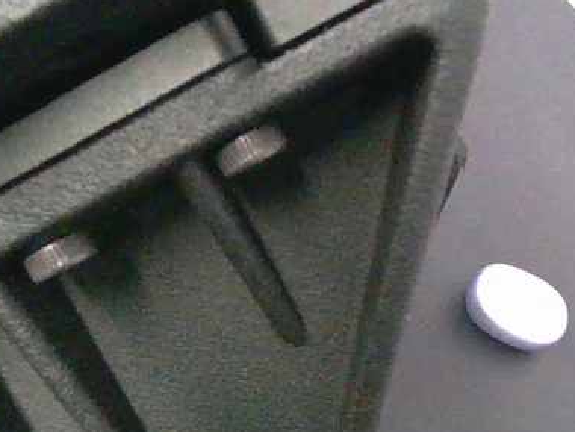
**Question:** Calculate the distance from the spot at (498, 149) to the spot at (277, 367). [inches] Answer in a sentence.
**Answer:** As the crow flies, the spot at (498, 149) to the spot at (277, 367) is 18.3 inches.

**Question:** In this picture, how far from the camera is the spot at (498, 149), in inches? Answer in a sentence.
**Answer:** Measured from the camera, the spot at (498, 149) is 19.7 inches away.

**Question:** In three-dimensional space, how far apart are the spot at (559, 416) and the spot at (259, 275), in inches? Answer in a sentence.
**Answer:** In the real scene, the spot at (559, 416) and the spot at (259, 275) are separated by 14.5 inches, point to point.

